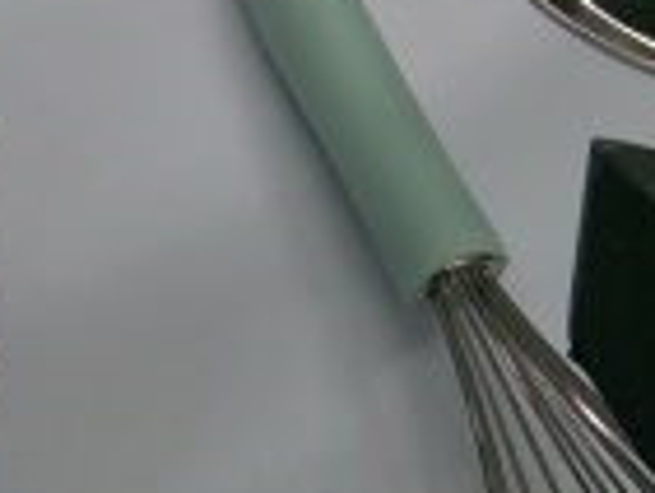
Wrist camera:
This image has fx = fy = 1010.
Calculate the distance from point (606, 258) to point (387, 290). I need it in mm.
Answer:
roughly 124 mm
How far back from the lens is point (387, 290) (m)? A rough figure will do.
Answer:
roughly 0.22 m
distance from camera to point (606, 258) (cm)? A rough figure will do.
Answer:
roughly 10 cm
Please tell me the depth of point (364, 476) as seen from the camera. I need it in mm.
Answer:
roughly 202 mm
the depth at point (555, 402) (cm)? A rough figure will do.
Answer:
roughly 20 cm
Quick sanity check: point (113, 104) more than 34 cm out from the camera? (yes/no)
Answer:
no
